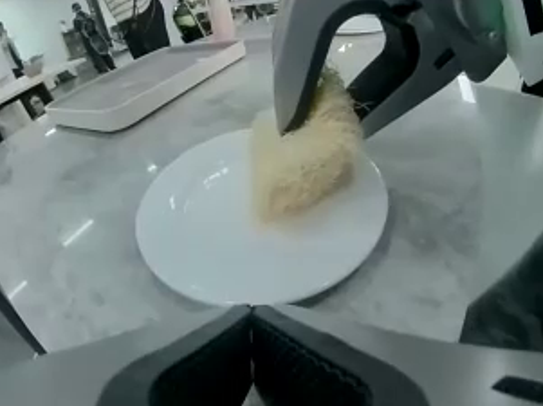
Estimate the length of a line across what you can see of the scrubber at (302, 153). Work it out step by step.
Actual size: about 7.3 cm
Opposite edges: (250, 190), (357, 115)
Size in the image = sqrt((357 - 250)^2 + (190 - 115)^2) = 131 px
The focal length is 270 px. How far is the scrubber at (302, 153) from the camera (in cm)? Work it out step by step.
Depth = focal length * actual size / size in the image = 270 * 7.3 / 131 = 15.0 cm
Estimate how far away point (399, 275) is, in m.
0.12
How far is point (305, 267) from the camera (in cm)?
12.5
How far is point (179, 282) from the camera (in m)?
0.13
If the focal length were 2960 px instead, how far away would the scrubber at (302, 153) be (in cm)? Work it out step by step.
Depth = focal length * actual size / size in the image = 2960 * 7.3 / 131 = 164.9 cm
